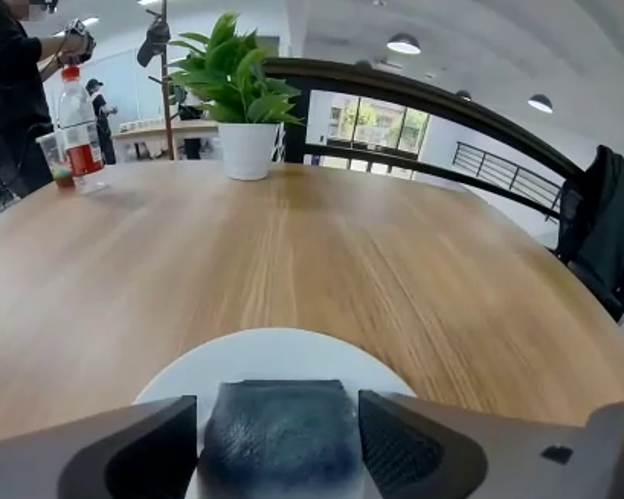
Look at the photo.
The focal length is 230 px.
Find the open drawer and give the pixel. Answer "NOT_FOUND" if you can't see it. NOT_FOUND
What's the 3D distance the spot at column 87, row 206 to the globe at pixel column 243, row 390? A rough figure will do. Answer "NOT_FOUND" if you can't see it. NOT_FOUND
